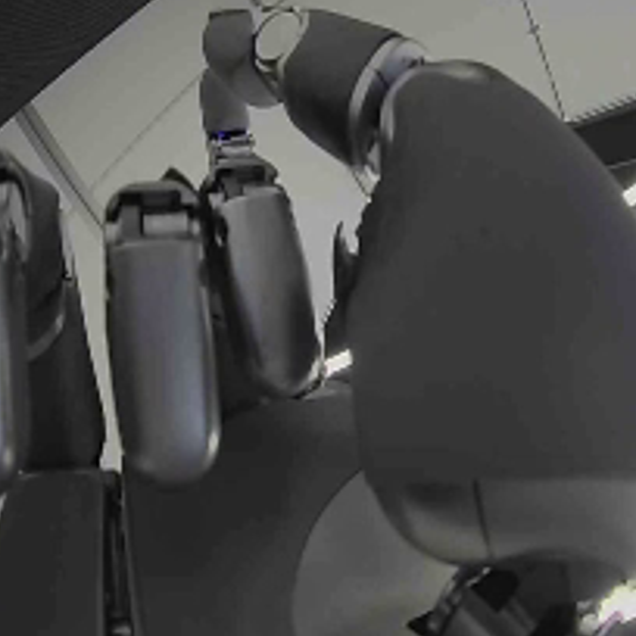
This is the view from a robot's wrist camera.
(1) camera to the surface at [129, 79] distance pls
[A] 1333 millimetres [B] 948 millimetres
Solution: A
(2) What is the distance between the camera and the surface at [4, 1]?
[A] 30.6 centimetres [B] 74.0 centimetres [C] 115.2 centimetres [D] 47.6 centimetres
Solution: A
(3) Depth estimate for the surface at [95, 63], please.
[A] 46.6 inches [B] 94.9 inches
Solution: A
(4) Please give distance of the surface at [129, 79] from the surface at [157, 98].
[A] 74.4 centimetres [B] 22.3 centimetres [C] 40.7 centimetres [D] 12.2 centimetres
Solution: D
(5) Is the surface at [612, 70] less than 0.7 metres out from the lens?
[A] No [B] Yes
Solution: A
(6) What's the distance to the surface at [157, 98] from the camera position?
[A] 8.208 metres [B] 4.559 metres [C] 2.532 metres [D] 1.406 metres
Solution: D
